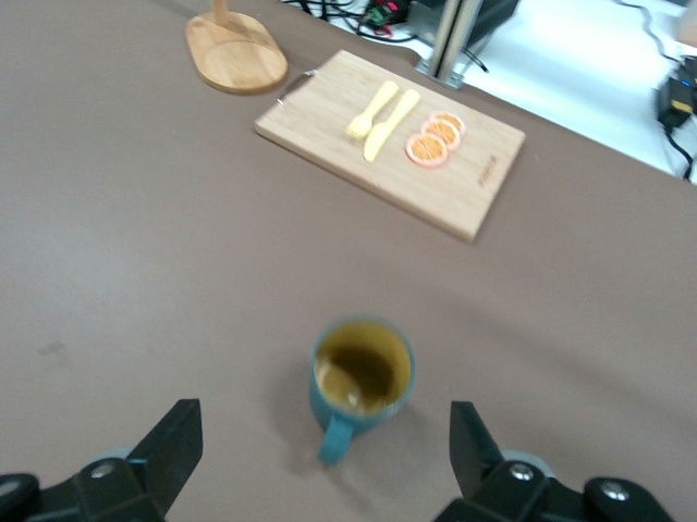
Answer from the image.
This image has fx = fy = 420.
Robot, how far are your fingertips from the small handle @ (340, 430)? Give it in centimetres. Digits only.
17.5

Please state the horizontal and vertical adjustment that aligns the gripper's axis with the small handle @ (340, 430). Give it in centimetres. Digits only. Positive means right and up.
0.1, -7.9

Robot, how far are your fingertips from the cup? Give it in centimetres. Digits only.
24.8

